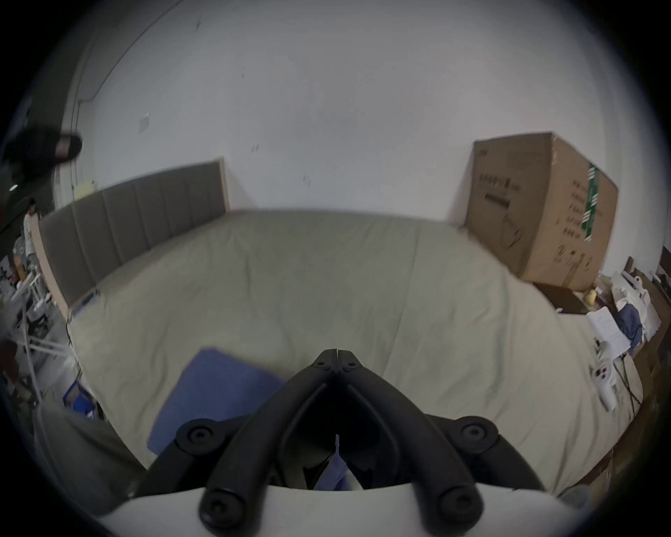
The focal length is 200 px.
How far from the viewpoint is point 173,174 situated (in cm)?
71.4

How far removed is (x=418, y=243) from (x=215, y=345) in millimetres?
673

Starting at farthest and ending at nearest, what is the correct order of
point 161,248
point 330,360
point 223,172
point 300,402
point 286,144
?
point 223,172, point 286,144, point 161,248, point 330,360, point 300,402

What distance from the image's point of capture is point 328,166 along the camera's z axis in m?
1.003

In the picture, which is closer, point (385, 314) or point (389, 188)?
point (385, 314)

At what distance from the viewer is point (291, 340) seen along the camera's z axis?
302 mm

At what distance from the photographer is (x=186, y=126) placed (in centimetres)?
95.8

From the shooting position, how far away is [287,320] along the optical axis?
1.120ft

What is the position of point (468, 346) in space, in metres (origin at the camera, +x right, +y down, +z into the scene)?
(0.230, 0.133, 0.277)

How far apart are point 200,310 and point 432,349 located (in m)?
0.445

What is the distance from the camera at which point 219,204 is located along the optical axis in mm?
1120

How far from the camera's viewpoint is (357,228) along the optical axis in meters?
0.801

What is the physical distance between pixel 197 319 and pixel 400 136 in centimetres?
112.0

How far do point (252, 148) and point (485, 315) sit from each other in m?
1.356

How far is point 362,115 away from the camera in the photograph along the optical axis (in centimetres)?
82.8

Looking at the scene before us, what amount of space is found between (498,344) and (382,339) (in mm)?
228

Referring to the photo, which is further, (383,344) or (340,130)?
(340,130)

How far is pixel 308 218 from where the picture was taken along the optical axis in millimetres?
930

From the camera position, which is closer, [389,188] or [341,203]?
[389,188]

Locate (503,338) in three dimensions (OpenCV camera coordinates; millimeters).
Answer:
(324, 134, 279)

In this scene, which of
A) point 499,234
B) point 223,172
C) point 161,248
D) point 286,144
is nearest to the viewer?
point 499,234

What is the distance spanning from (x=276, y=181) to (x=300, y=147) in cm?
25.4

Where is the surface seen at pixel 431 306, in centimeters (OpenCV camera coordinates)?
(19.9, 7.7, 37.7)
